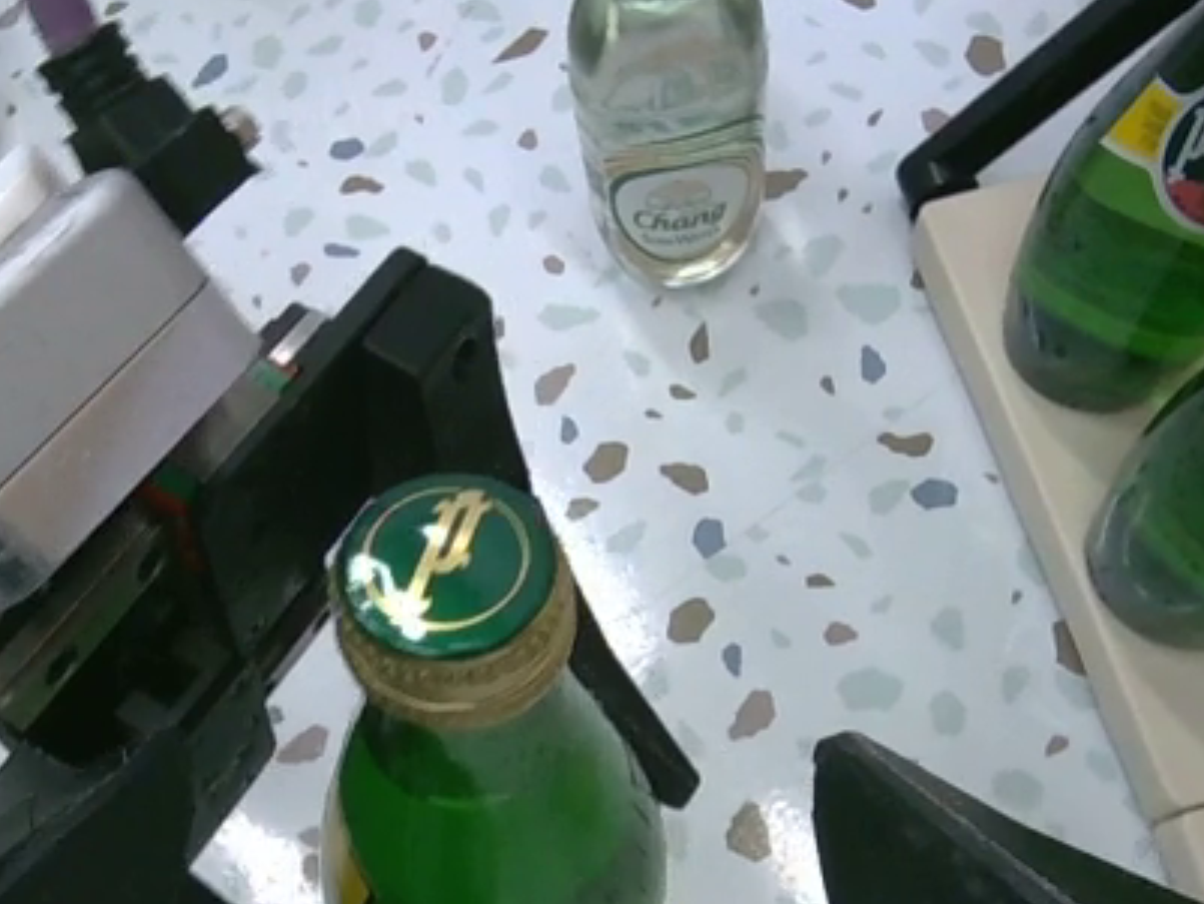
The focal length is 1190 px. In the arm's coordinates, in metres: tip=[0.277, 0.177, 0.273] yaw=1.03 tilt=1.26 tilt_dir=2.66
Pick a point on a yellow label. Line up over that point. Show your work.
Yellow label: pixel (1136, 136)
Spot straight below the gripper: (499, 760)
Offset right in the image ≈ 0.142 m
Offset up in the image ≈ 0.187 m
Image right, in the arm's axes = (cos(yaw), sin(yaw)) = (cos(1.03), sin(1.03)) = (0.515, 0.857)
Image up, in the arm's axes = (-sin(yaw), cos(yaw)) = (-0.857, 0.515)
Move = offset right × image right + offset up × image up = 0.142 × (0.515, 0.857) + 0.187 × (-0.857, 0.515) = (-0.087, 0.218) m
New position = tip + move = (0.277, 0.177) + (-0.087, 0.218) = (0.190, 0.395) m
Distance to move = √((-0.087)² + 0.218²) = 0.235 m
Lined up to begin with (within 0.02 m)? 0.235 ≥ 0.02, so no
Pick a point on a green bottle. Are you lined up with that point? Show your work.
Green bottle: pixel (1178, 202)
Spot straight below the gripper: (499, 760)
Offset right in the image ≈ 0.152 m
Offset up in the image ≈ 0.171 m
Image right, in the arm's axes = (cos(yaw), sin(yaw)) = (cos(1.03), sin(1.03)) = (0.515, 0.857)
Image up, in the arm's axes = (-sin(yaw), cos(yaw)) = (-0.857, 0.515)
Move = offset right × image right + offset up × image up = 0.152 × (0.515, 0.857) + 0.171 × (-0.857, 0.515) = (-0.068, 0.218) m
New position = tip + move = (0.277, 0.177) + (-0.068, 0.218) = (0.209, 0.395) m
Distance to move = √((-0.068)² + 0.218²) = 0.228 m
Lined up (within 0.02 m)? 0.228 ≥ 0.02, so no
